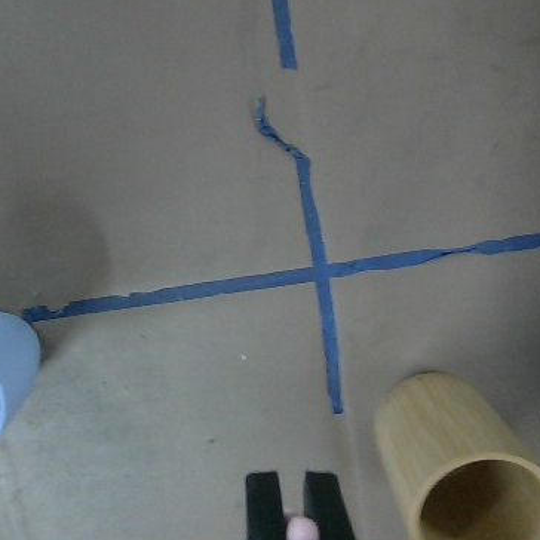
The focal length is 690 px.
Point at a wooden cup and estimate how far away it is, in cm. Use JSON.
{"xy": [482, 509], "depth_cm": 42.5}
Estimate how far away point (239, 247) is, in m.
0.461
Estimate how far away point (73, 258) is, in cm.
46.7
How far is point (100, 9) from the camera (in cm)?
43.6
